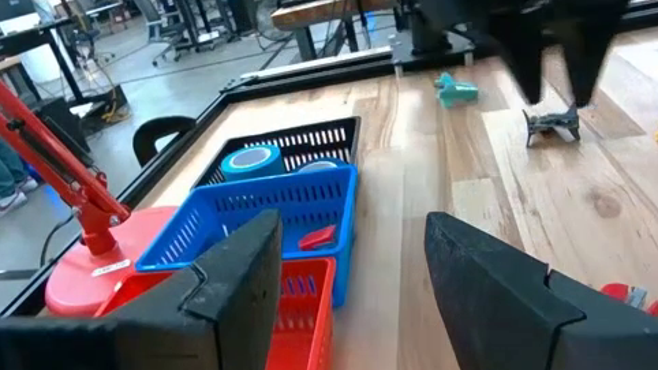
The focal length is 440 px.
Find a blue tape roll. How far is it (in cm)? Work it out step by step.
Position in the image: (254, 163)
Edges: (221, 167), (280, 158)
Size in pixels = √((280 − 221)² + (167 − 158)²) = 60 px
Physical size ≈ 6.1 cm
Depth = focal length × physical size / size in pixels = 440 × 6.1 / 60 = 44.7 cm
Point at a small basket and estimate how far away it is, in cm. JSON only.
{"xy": [321, 139], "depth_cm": 48.6}
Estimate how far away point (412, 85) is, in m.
0.684
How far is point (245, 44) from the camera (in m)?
5.472
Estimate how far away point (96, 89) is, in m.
4.672
